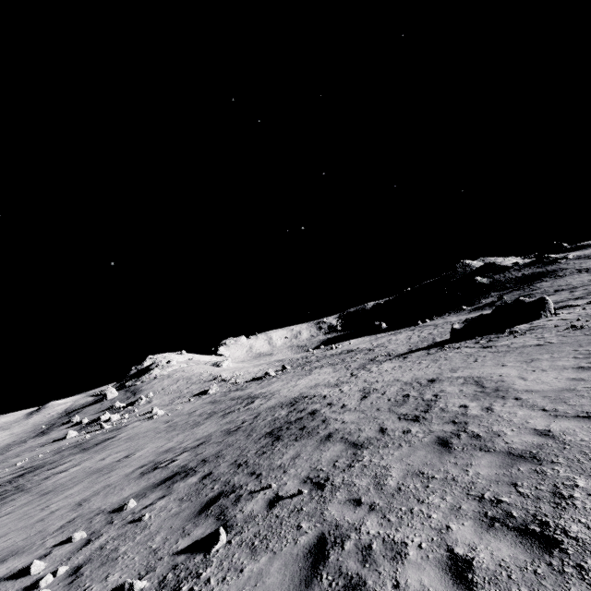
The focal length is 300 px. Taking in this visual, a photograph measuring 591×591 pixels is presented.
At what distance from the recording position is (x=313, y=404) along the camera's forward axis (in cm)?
1703

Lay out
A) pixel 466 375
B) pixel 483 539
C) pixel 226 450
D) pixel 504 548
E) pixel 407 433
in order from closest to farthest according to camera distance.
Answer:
pixel 504 548
pixel 483 539
pixel 407 433
pixel 226 450
pixel 466 375

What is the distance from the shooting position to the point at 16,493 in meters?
15.2

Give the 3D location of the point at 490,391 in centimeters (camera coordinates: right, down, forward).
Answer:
(650, 321, 984)

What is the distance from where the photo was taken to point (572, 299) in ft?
113

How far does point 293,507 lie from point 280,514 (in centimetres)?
29

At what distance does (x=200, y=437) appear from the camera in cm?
1659

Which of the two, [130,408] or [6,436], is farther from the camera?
[6,436]

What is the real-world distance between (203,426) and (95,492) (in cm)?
910

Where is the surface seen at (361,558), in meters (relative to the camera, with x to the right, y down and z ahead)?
(0.90, 3.60, 4.05)

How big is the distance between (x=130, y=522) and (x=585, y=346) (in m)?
17.3

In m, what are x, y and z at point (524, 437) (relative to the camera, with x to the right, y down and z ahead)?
(4.73, 2.93, 6.12)

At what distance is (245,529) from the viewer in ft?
18.6

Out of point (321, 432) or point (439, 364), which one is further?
point (439, 364)

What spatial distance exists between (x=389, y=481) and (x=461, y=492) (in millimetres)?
1421

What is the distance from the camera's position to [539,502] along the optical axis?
13.5 ft

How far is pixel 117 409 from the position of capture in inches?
2514

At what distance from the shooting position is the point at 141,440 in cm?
2142

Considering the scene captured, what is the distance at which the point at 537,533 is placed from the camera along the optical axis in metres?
3.61

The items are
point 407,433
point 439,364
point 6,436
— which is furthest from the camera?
point 6,436

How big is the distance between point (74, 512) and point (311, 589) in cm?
1006

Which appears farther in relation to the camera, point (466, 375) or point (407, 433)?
point (466, 375)

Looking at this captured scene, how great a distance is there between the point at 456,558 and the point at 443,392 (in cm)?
874
